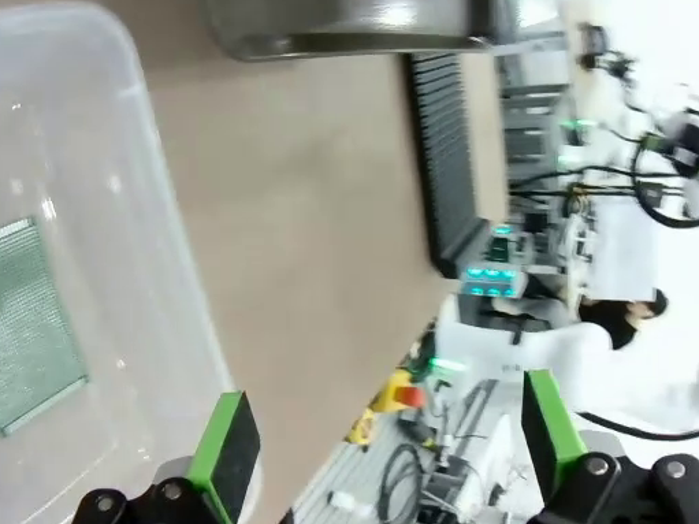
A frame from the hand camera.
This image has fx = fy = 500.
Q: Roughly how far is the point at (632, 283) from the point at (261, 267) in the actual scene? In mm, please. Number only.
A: 2519
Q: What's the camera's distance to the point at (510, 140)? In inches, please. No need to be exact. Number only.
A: 103
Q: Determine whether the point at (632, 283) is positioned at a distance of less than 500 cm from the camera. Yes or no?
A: Yes
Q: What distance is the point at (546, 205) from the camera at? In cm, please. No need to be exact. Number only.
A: 250
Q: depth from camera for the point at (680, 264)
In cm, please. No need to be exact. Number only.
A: 383
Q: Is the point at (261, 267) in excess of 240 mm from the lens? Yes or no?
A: Yes
